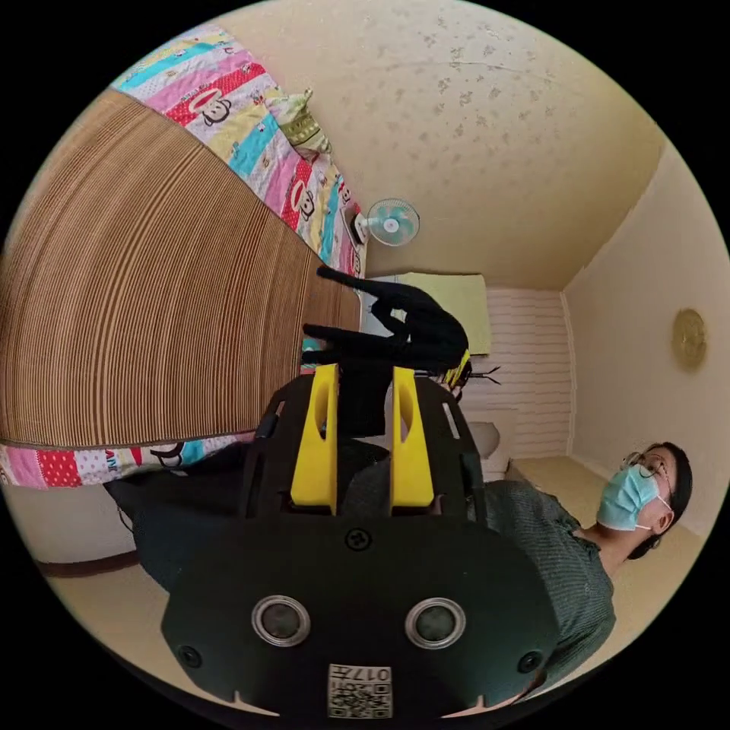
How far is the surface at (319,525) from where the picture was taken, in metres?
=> approximately 0.050 m
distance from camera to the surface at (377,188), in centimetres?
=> approximately 115.7 cm
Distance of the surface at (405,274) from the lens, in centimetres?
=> approximately 230.4 cm
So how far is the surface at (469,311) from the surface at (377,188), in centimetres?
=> approximately 161.4 cm
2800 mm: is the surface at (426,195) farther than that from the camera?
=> no
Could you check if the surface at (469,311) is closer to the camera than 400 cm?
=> yes
